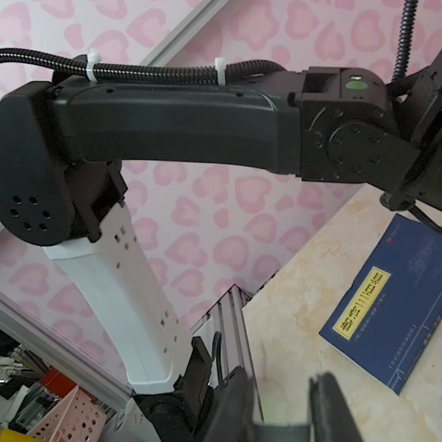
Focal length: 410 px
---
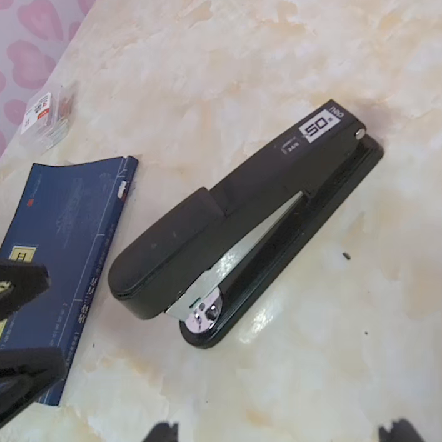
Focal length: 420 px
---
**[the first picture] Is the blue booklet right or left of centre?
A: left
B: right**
B: right

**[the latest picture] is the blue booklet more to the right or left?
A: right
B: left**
B: left

